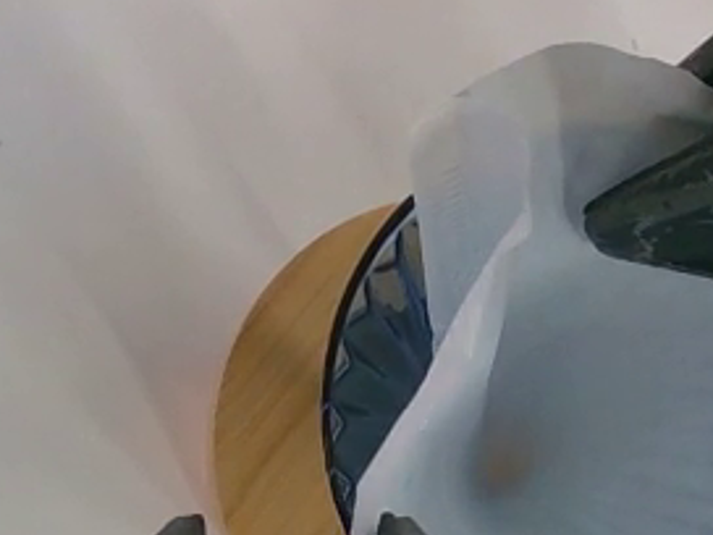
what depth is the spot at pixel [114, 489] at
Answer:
about 0.348 m
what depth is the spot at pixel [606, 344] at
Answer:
about 0.200 m
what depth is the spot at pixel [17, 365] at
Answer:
about 0.350 m
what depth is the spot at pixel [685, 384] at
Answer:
about 0.195 m
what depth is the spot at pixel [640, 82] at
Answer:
about 0.163 m
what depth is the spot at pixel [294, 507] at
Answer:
about 0.224 m
